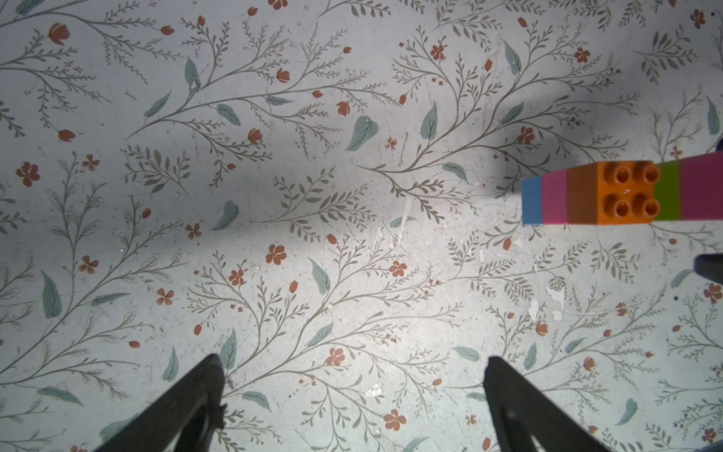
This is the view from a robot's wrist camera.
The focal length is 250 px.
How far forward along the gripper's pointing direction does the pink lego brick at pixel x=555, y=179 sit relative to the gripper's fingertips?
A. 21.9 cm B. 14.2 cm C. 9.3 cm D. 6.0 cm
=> C. 9.3 cm
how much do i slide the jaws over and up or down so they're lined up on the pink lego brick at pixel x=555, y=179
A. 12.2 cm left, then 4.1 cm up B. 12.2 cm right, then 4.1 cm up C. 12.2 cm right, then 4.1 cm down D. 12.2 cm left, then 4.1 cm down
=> B. 12.2 cm right, then 4.1 cm up
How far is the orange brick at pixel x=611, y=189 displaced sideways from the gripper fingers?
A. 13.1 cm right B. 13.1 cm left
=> A. 13.1 cm right
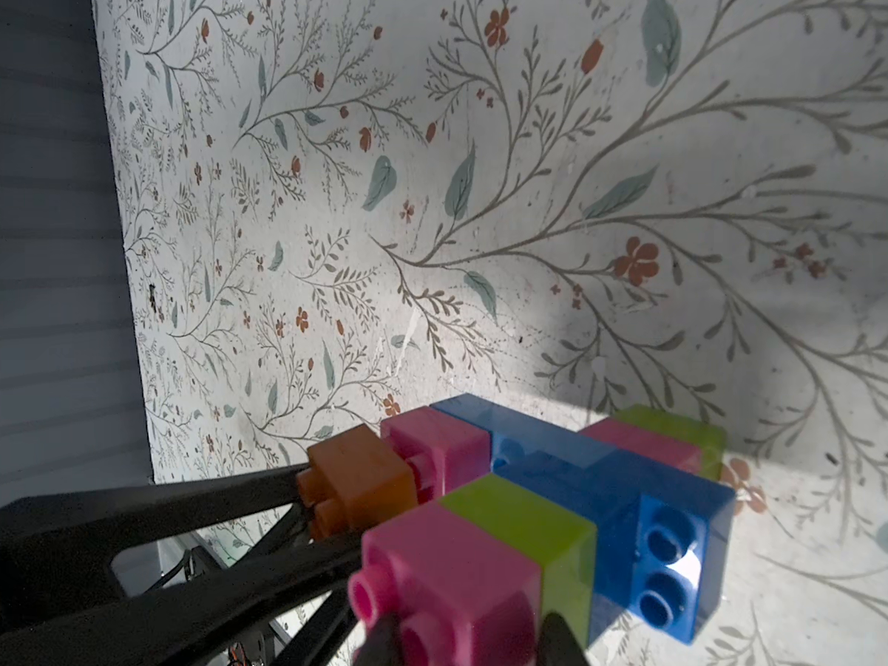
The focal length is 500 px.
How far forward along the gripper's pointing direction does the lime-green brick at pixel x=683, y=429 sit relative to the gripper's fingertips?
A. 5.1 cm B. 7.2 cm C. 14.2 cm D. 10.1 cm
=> B. 7.2 cm
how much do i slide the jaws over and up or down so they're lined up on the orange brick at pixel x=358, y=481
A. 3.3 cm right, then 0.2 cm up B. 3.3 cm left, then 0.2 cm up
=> B. 3.3 cm left, then 0.2 cm up
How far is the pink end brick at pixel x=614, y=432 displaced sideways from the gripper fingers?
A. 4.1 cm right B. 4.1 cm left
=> A. 4.1 cm right
